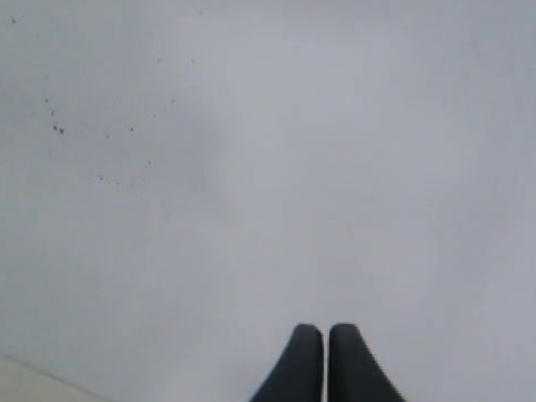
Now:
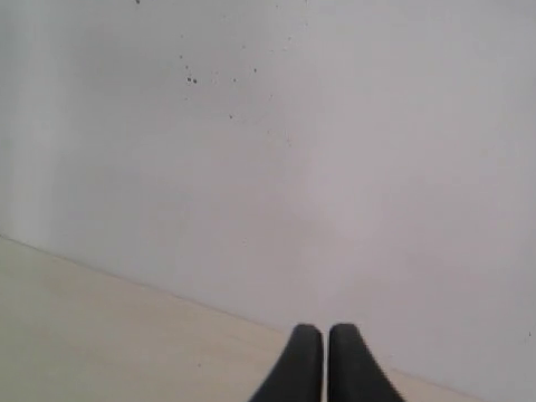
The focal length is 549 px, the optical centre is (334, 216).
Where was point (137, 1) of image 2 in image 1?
out of view
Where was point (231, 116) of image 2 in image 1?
[102, 176]
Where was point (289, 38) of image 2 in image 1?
[173, 102]
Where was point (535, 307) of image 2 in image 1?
out of view
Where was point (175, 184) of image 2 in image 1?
[33, 240]
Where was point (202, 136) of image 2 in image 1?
[67, 192]
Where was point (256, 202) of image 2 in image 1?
[125, 273]
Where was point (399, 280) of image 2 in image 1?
hidden
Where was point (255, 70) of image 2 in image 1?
[131, 131]
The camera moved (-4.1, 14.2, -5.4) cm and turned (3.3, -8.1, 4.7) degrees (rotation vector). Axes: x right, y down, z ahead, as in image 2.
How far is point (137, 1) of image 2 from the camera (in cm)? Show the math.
Match in image 1: out of view, so can't triangulate
Estimated depth ≈ 75.1 cm
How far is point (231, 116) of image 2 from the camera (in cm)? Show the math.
Match in image 1: (102, 176)
Lens distortion: small
Without the rotation = (102, 176) rotated by (-3.3, 8.1, -4.7) degrees = (188, 224)
Parallax in y = 224 − 116 = 108 px
Pixels from centre = 224 − 216 = 8 px
Depth = (focal length × move down − pixels from centre × move ahead) / parallax = (549 × 14.2 − 8 × (-5.4)) / 108 = (7795.8 − (-43.2)) / 108 = 7839 / 108 = 72.6 cm
